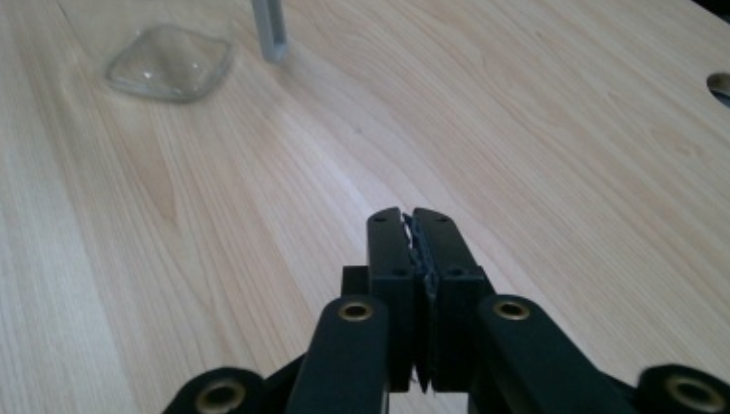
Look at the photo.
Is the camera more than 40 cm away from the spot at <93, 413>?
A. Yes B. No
B
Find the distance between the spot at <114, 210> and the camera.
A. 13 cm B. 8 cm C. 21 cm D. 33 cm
C
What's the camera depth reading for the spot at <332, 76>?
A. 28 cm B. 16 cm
A
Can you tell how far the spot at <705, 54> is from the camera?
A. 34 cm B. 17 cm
A
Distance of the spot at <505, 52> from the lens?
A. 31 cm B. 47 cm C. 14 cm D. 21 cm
A
